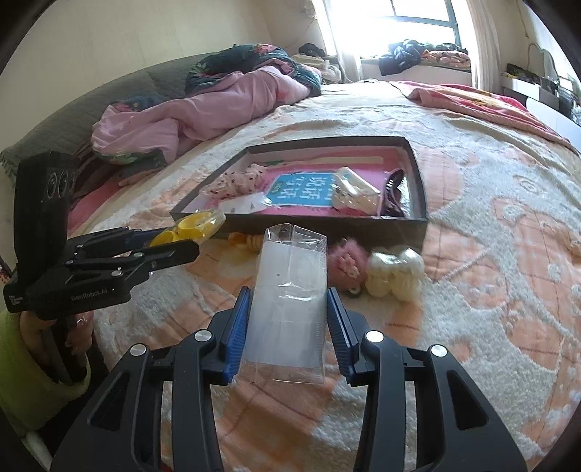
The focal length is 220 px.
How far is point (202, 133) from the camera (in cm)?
72.8
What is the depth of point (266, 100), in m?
0.798
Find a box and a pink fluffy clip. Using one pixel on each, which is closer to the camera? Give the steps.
Box: pixel (372, 231), depth: about 17.6 cm
Pink fluffy clip: pixel (348, 257), depth: about 15.5 cm
Depths: 15.5 < 17.6
Closer to the camera: pink fluffy clip
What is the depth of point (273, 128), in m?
0.629
